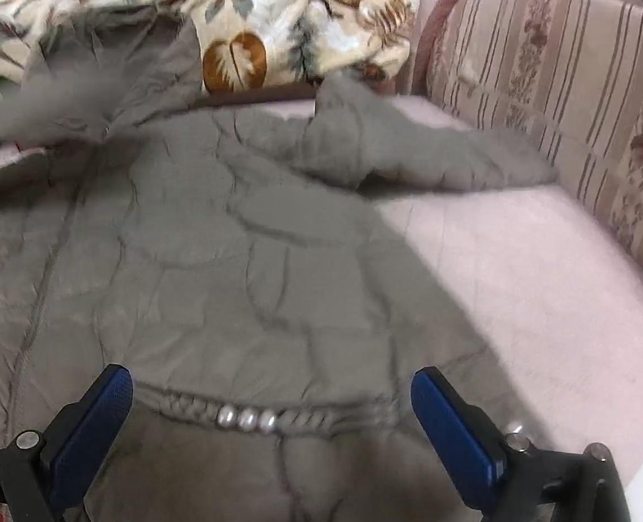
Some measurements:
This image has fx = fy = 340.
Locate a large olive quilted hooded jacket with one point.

<221, 264>

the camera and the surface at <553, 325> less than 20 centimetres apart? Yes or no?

no

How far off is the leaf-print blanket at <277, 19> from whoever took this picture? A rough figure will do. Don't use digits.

forty-nine centimetres

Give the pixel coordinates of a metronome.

not in frame

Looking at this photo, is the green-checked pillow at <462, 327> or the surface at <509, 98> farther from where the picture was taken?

not in the image

